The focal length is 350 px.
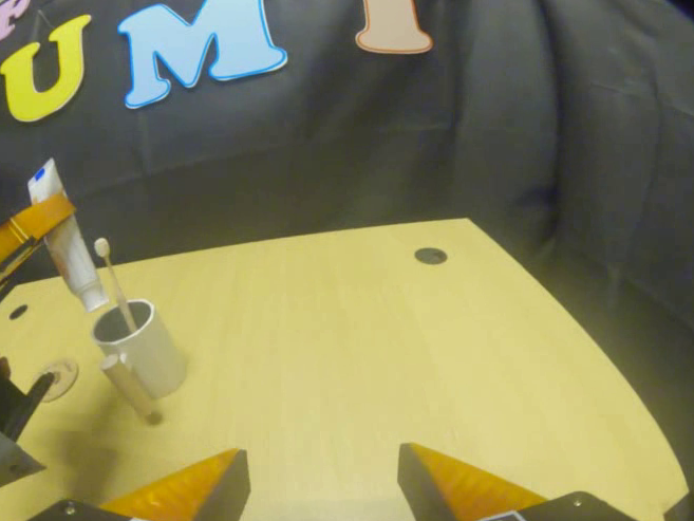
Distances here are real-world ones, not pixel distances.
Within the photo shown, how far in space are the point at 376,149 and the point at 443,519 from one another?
2.139 ft

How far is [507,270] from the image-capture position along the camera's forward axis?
0.512 metres

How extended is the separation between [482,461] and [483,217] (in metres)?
0.597

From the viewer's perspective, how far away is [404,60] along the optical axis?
1.787ft

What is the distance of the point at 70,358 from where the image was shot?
354 millimetres

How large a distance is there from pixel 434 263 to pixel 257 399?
0.364 meters

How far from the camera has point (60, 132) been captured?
20.13 inches

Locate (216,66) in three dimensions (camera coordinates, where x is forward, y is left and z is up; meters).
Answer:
(0.511, 0.234, 0.429)

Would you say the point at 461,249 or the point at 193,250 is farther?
the point at 193,250

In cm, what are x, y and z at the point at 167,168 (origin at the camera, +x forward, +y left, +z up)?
(59.7, 35.6, 22.2)

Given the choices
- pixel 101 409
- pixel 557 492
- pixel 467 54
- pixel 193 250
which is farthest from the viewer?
pixel 193 250

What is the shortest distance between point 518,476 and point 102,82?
38.02 inches

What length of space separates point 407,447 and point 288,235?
605 mm

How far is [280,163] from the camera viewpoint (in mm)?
623

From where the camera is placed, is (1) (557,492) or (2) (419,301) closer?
(1) (557,492)

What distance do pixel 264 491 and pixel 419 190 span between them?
643 millimetres

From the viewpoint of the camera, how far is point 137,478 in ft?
0.688

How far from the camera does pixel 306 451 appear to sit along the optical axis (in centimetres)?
25.4

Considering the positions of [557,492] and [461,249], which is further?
[461,249]

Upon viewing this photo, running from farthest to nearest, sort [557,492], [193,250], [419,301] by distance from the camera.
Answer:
1. [193,250]
2. [419,301]
3. [557,492]

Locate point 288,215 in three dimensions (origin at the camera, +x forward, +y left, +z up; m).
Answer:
(0.677, 0.116, 0.106)

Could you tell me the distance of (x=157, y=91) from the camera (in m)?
0.520

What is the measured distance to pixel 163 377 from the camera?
0.305m
